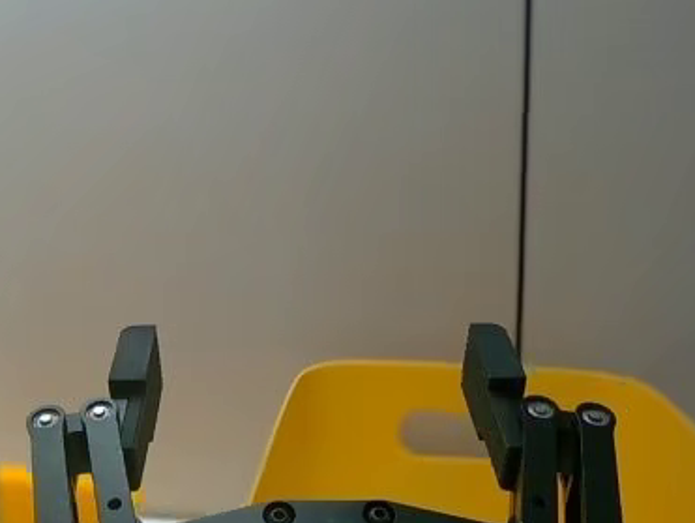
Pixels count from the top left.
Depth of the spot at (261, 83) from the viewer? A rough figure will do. 44 cm.
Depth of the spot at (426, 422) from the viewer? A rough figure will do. 49 cm.
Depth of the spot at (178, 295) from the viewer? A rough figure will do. 47 cm.
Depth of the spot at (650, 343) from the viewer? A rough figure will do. 47 cm.
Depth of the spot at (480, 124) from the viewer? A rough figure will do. 45 cm.
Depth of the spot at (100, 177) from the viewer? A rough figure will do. 45 cm.
